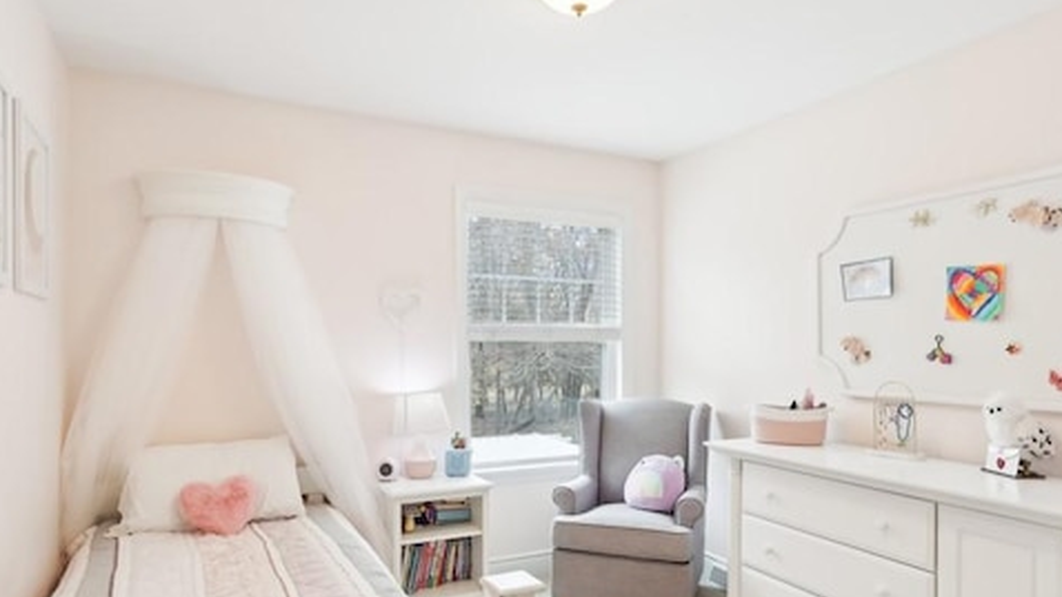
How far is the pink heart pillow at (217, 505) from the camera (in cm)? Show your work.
Edges: (177, 505), (256, 505)
Actual span ≈ 31.4 cm
Span in pixels = 256 - 177 = 79 px
Focal length ≈ 660 px
Depth = focal length * actual span / span in pixels = 660 * 31.4 / 79 = 262.3 cm
